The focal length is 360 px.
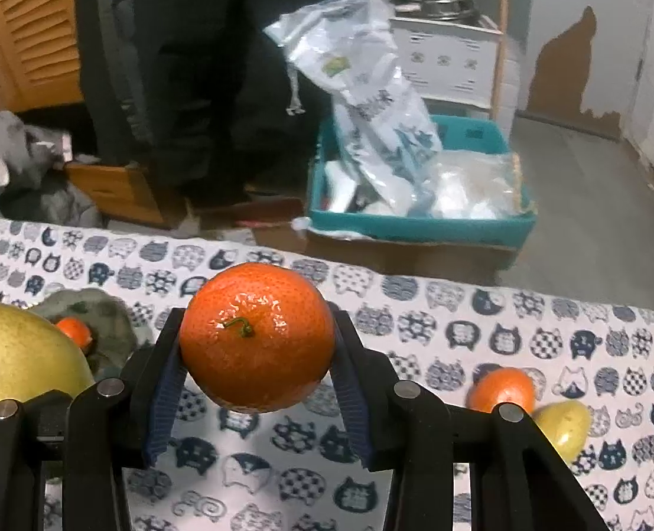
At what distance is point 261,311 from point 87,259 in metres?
0.462

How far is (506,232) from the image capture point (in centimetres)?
50.4

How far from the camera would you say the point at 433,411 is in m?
0.075

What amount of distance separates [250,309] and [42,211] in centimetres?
100.5

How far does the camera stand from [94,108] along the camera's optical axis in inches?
22.41

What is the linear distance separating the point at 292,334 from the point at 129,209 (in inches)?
39.21

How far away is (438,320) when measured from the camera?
14.76 inches

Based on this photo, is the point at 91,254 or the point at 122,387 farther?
the point at 91,254

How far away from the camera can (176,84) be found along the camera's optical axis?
1.561ft

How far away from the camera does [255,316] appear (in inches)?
3.61

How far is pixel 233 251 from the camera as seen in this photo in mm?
417

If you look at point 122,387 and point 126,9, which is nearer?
point 122,387

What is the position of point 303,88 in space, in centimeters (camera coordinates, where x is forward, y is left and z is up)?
(49.7, 2.7, 26.1)

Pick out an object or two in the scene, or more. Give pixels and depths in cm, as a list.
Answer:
- large orange (255, 337): 9.0 cm
- pear (5, 370): 8.8 cm

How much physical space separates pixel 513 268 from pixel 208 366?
37.34 inches

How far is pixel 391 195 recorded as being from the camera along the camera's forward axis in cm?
54.6

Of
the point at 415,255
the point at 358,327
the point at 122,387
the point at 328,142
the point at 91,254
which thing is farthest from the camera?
the point at 328,142

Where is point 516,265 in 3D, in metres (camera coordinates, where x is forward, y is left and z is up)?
(0.888, -0.511, -0.012)
